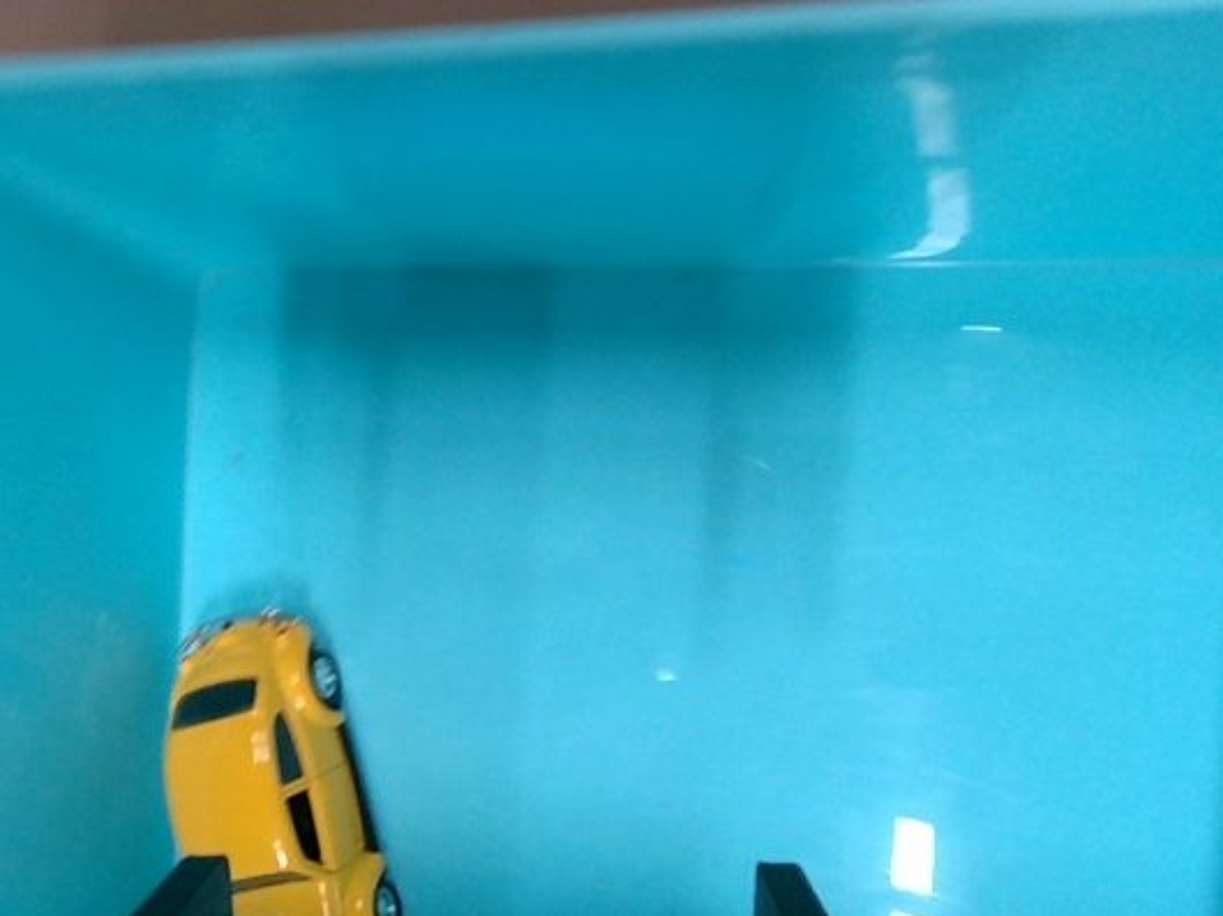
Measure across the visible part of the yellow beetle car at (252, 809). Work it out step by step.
Physical size ≈ 4.9 cm
Edge pixels: (174, 831), (356, 782)
Size in pixels = √((356 − 174)² + (831 − 782)²) = 188 px
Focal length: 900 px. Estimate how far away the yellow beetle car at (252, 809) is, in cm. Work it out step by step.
Depth = focal length × physical size / size in pixels = 900 × 4.9 / 188 = 23.5 cm
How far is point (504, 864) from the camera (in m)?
0.254
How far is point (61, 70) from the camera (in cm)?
16.9
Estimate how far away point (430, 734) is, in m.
0.258
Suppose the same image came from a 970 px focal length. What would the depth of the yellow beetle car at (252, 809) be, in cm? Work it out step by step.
Depth = focal length × physical size / size in pixels = 970 × 4.9 / 188 = 25.3 cm
